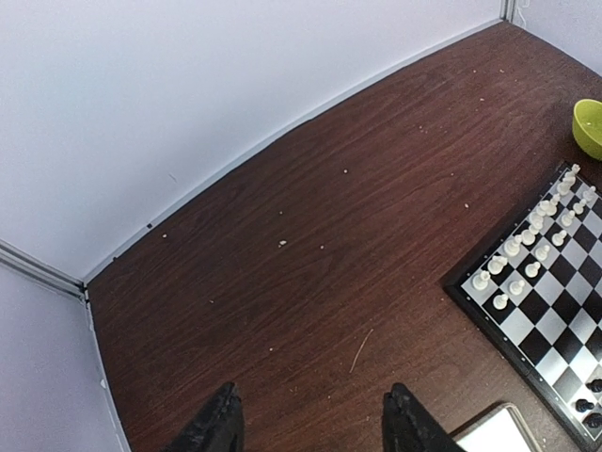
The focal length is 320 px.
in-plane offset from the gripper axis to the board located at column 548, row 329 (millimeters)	right 265; down 122
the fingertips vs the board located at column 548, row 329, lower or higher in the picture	lower
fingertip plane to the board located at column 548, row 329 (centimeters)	15
